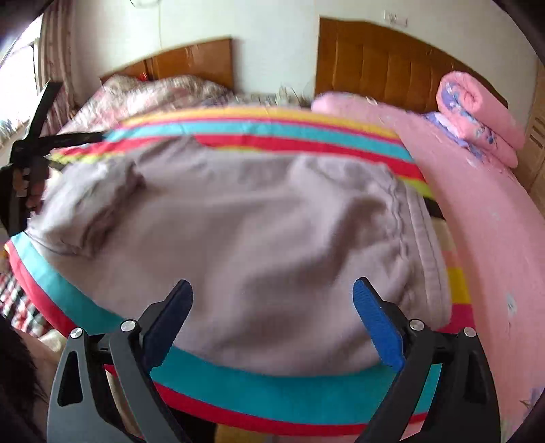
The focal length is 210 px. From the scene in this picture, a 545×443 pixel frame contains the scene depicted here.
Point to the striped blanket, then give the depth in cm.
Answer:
[290, 392], 11.6 cm

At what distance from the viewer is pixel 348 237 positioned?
17.2 centimetres

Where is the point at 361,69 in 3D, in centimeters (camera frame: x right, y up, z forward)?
(56.9, 102.4, 100.5)

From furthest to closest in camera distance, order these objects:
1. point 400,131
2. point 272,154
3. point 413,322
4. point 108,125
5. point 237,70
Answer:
1. point 237,70
2. point 108,125
3. point 400,131
4. point 272,154
5. point 413,322

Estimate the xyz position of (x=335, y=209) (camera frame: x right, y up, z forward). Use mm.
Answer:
(56, 15, 190)

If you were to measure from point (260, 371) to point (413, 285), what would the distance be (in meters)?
0.14

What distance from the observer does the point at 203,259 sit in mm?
176

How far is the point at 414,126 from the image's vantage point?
0.84 meters

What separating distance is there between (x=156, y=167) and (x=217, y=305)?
0.812 feet

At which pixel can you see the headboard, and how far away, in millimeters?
[375,61], 944 millimeters

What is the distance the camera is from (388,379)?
0.12 meters

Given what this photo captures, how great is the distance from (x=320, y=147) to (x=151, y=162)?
0.954 ft

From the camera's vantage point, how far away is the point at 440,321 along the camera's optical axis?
12.0 cm

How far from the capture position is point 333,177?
23.3 centimetres

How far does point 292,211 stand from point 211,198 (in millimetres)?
91

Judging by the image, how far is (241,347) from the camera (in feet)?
0.41

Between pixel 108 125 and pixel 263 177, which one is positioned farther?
pixel 108 125

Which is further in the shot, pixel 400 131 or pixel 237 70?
pixel 237 70

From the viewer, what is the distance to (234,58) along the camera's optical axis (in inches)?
47.79
